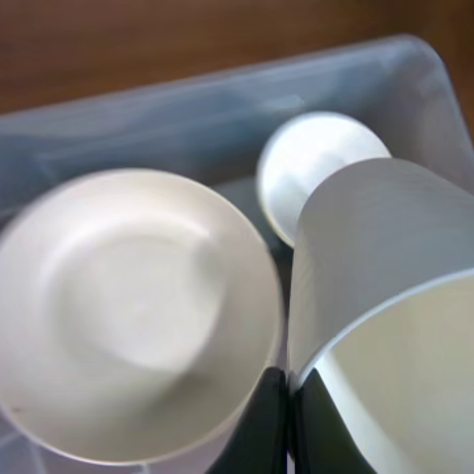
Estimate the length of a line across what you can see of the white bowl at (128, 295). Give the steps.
True span ≈ 20.2 cm
Edge pixels: (42, 444), (208, 189)
Span in pixels = sqrt((208 - 42)^2 + (444 - 189)^2) = 304 px
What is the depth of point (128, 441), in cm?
29.5
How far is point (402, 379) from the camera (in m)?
0.143
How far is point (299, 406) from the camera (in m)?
0.074
